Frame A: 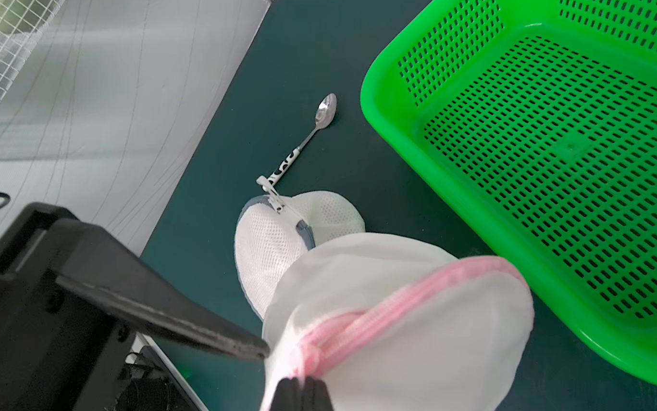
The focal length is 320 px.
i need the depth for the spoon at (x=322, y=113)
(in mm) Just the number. 528
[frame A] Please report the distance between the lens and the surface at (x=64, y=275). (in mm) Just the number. 98
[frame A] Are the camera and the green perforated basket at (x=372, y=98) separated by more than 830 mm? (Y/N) N
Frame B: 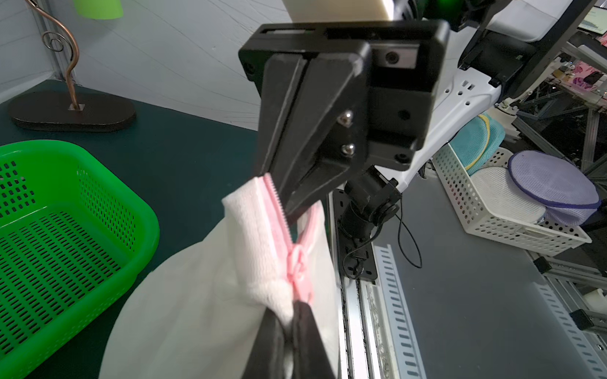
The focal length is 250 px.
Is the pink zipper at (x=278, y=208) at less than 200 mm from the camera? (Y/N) Y
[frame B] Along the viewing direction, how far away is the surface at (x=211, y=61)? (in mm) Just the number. 589
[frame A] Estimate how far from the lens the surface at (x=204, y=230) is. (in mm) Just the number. 568
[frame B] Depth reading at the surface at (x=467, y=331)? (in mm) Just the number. 453
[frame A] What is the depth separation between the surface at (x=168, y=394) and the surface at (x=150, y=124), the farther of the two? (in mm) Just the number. 183
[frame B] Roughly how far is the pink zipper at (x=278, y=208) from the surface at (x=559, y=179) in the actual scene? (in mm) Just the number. 803
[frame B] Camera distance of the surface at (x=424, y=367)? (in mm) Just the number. 389
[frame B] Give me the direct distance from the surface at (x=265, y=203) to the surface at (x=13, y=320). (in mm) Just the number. 385
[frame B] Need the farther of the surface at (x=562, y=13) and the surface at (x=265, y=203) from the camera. surface at (x=562, y=13)
